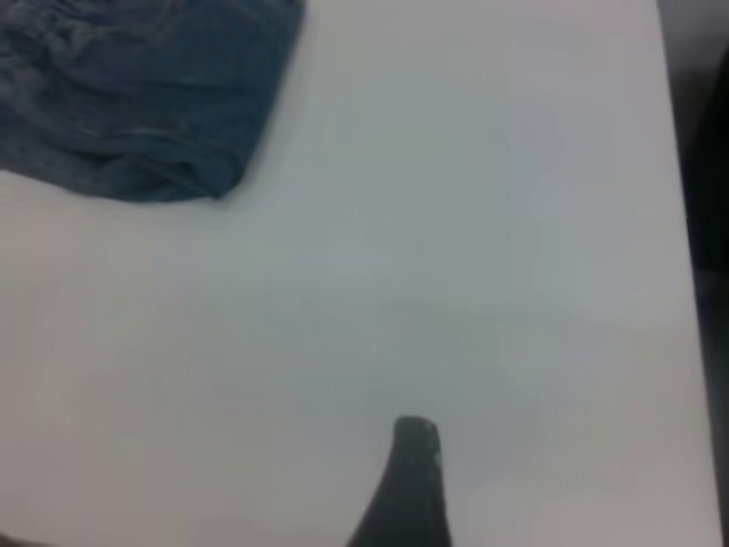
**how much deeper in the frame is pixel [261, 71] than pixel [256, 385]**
About 12.0 centimeters

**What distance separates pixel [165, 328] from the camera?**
About 46.6 centimeters

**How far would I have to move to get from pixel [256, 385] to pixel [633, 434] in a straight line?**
About 24.0 centimeters

